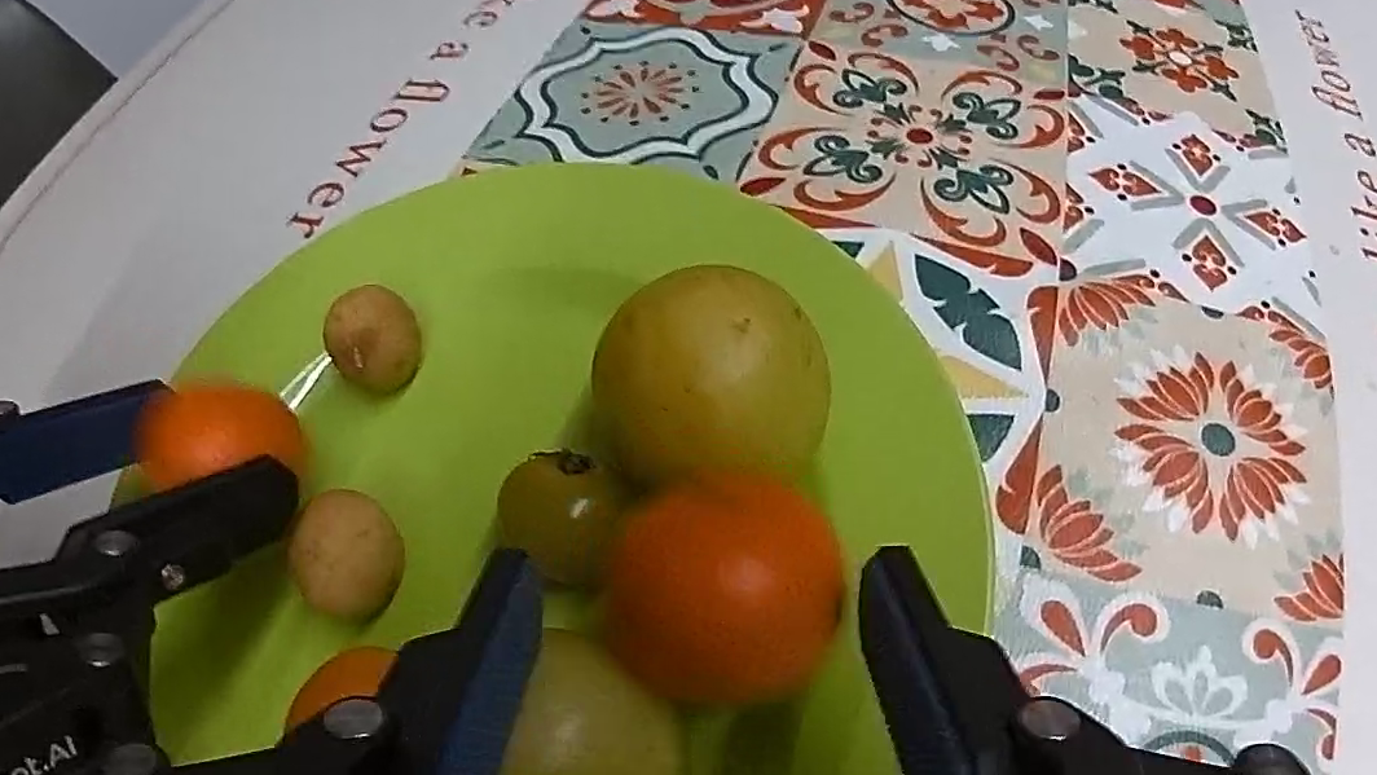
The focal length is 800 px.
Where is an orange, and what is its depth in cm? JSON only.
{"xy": [727, 578], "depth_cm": 12.1}
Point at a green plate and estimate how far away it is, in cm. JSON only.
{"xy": [511, 263], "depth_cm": 21.3}
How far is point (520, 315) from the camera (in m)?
0.209
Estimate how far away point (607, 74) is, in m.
0.283
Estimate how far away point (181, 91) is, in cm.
33.7
